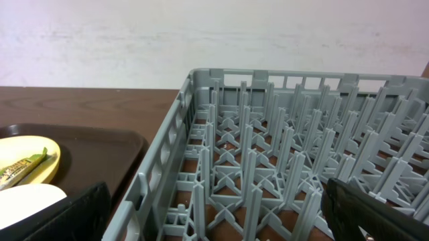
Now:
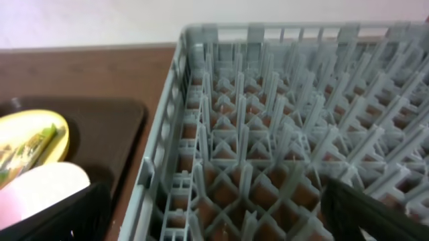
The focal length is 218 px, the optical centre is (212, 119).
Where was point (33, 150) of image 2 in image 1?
[14, 174]
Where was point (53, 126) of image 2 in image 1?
[44, 150]
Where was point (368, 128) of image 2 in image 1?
[383, 170]
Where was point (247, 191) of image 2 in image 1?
[253, 231]
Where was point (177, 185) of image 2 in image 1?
[171, 221]
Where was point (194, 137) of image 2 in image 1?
[194, 172]
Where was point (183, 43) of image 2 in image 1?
[190, 81]
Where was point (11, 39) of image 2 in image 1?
[29, 77]
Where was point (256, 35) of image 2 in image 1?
[260, 82]
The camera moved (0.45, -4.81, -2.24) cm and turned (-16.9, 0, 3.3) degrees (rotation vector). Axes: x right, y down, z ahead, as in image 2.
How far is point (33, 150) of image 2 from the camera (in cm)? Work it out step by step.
In image 1: (14, 174)
Lens distortion: small
Corrected for the turn = (14, 174) rotated by (16.9, 0, -3.3) degrees = (23, 119)
Disparity in y = 119 − 150 = -31 px
Pixels from centre = 119 − 119 = 0 px
Depth = (focal length × move down − pixels from centre × move ahead) / disparity = (218 × (-4.81) − 0 × (-2.24)) / (-31) = (-1048.58 − 0) / (-31) = -1048.58 / (-31) = 33.8 cm
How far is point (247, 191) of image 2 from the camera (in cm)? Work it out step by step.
In image 1: (253, 231)
Lens distortion: small
Corrected for the turn = (253, 231) rotated by (16.9, 0, -3.3) degrees = (253, 156)
Disparity in y = 156 − 191 = -35 px
Pixels from centre = 156 − 119 = 37 px
Depth = (focal length × move down − pixels from centre × move ahead) / disparity = (218 × (-4.81) − 37 × (-2.24)) / (-35) = (-1048.58 − (-82.88)) / (-35) = -965.7 / (-35) = 27.6 cm
